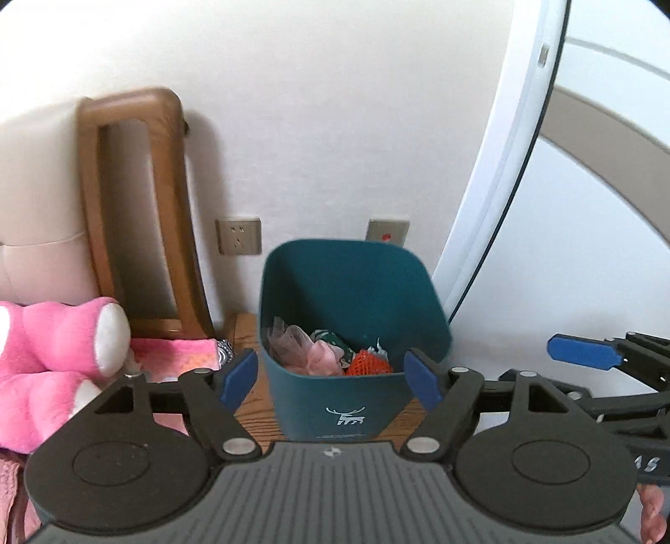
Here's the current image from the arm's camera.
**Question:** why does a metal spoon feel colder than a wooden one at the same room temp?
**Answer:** Metal conducts heat away from your hand faster than wood does.

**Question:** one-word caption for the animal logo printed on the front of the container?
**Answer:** Deer

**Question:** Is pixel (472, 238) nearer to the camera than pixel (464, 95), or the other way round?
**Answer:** Pixel (464, 95).

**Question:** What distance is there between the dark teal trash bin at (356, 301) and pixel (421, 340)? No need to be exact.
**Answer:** 140 mm.

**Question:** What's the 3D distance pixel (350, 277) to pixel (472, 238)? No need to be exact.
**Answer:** 274 mm.

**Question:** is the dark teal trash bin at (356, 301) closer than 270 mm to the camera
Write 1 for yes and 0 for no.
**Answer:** 0

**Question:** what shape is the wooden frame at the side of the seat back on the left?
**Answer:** a tall rounded loop

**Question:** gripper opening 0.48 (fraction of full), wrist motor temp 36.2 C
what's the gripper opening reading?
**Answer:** 0.48 of full opening

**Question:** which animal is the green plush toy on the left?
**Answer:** The plush toy on the left is pink, not green, and its animal type isn't clear from this view.

